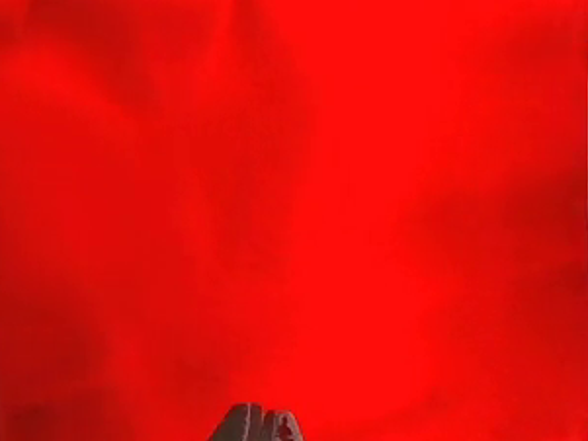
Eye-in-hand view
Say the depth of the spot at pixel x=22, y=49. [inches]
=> Roughly 6.7 in.
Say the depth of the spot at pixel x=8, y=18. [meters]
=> Its depth is about 0.166 m.
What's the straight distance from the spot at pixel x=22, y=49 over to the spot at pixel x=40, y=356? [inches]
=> About 2.8 in, straight-line.
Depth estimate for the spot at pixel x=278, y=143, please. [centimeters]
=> Estimated at 21.8 cm.
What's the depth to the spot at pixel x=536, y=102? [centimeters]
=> I'd estimate 28.2 cm.
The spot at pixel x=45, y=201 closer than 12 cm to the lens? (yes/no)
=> no
